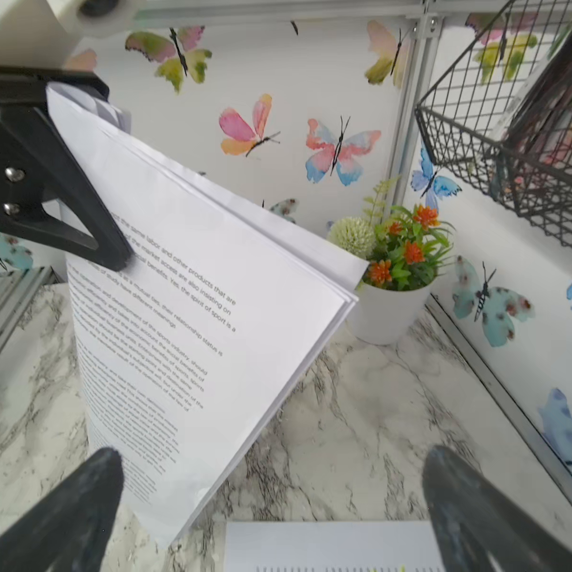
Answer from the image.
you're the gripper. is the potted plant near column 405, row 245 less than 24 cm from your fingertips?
Nope.

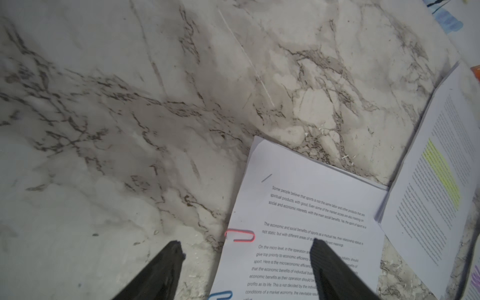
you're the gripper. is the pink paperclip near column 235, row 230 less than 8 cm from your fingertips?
Yep.

